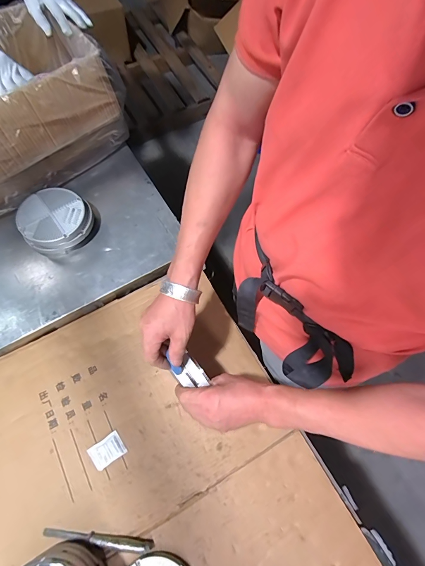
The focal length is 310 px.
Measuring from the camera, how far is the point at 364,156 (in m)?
0.226

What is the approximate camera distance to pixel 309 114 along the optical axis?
9.91 inches

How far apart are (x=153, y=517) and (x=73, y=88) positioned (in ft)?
2.679

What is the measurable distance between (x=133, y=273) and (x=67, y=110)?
1.189 ft

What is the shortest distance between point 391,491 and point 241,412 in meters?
1.178

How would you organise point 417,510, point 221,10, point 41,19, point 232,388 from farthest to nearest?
point 221,10, point 417,510, point 41,19, point 232,388

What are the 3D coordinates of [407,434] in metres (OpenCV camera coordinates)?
(0.201, 0.157, 0.323)

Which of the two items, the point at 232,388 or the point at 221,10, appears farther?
the point at 221,10

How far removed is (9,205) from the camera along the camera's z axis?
69.8cm

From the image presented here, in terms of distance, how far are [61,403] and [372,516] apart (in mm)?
1220

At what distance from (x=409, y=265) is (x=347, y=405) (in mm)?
206

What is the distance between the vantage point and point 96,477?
0.542m

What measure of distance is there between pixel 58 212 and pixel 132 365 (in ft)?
1.173

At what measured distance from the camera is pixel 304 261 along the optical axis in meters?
0.332

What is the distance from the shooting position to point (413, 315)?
0.266 metres

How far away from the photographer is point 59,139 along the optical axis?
0.672 meters

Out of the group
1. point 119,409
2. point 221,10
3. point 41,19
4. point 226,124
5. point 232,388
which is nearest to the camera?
point 226,124

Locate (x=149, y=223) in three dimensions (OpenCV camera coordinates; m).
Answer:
(-0.146, -0.137, 0.720)

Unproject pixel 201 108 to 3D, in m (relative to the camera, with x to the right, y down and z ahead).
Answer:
(-0.055, -0.911, 1.631)

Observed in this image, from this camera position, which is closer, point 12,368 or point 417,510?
point 12,368

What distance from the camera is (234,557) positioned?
49.8cm

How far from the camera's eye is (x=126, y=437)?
1.867ft

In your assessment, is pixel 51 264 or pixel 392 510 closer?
pixel 51 264
